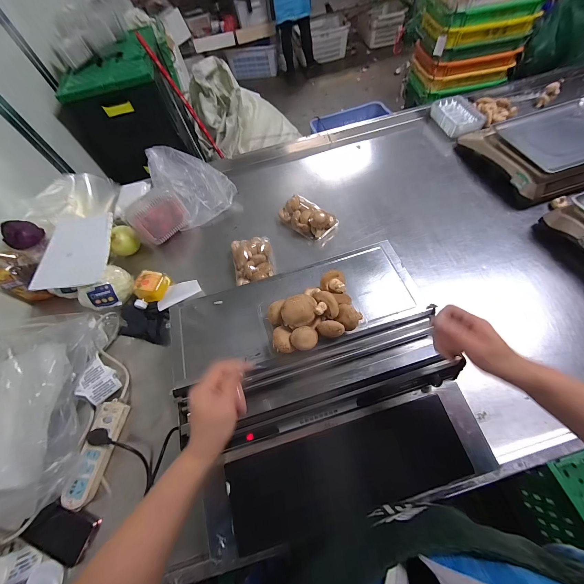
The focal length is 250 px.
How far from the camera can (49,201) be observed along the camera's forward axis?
0.817 m

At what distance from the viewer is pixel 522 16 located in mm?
1526

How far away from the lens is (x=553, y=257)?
67.7cm

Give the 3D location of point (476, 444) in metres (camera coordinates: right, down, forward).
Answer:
(0.307, 0.254, 0.420)

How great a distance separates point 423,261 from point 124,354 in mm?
850

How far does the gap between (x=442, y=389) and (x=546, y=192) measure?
68.0 cm

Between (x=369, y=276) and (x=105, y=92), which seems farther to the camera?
(x=105, y=92)

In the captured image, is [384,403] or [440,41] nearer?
[384,403]

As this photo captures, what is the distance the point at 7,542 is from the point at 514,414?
102.6 cm

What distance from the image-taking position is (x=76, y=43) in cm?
104.0

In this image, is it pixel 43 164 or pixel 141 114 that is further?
pixel 141 114

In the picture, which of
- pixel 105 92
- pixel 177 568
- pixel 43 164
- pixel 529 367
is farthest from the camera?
pixel 105 92

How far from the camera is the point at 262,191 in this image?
35.13 inches

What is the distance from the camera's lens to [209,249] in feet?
2.954

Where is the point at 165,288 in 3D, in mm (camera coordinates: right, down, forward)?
(-365, -9, 728)

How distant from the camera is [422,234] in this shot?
74.2 cm

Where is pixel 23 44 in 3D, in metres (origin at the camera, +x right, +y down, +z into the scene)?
(-1.049, -0.970, 0.986)

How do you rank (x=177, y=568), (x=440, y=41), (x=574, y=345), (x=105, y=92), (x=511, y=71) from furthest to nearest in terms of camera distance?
(x=511, y=71)
(x=440, y=41)
(x=105, y=92)
(x=574, y=345)
(x=177, y=568)

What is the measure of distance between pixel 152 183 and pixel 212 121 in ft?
3.268

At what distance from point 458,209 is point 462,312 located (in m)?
0.628

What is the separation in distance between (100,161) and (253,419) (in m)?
1.481

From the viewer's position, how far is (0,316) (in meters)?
0.665

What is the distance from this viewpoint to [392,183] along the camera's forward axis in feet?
2.726
